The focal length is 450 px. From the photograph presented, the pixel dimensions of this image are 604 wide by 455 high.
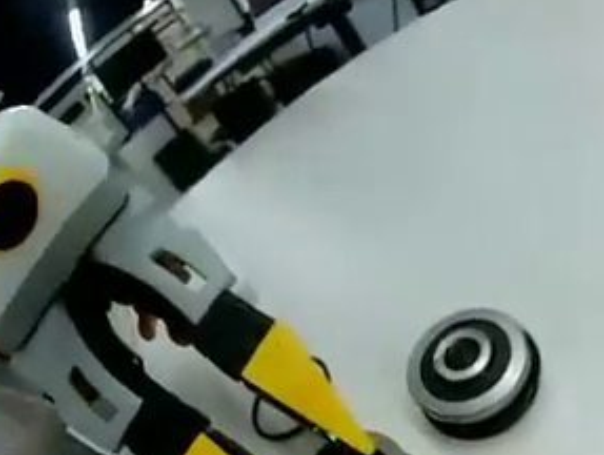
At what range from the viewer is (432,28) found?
578 millimetres

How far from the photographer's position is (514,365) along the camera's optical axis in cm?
11.8

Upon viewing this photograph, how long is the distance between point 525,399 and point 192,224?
1.328 feet

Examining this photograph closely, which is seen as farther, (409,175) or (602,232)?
(409,175)

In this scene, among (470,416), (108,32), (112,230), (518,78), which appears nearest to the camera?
(470,416)

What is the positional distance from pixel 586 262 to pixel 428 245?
0.081 meters

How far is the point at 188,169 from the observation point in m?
3.678

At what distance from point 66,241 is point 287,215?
20.9cm

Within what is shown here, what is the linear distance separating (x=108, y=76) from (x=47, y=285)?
3.731 metres

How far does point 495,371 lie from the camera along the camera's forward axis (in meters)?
0.120

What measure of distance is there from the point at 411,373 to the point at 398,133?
23.9 cm

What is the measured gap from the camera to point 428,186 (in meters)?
0.257

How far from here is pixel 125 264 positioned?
0.156 metres

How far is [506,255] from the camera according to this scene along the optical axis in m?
0.179

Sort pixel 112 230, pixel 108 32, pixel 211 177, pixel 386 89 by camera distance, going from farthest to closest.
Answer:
pixel 108 32
pixel 211 177
pixel 386 89
pixel 112 230

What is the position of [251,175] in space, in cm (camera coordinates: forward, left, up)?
(47.0, 5.4, 5.5)

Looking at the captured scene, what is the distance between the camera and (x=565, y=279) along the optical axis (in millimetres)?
150

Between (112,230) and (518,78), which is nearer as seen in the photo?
(112,230)

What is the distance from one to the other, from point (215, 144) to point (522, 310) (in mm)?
3732

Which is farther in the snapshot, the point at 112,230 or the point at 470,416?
the point at 112,230

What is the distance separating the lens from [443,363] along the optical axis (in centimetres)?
13.2

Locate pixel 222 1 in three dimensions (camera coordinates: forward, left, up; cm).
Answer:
(509.2, 115.1, 286.6)

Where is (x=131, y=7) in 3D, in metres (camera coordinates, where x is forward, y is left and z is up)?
(4.840, 2.265, 2.793)
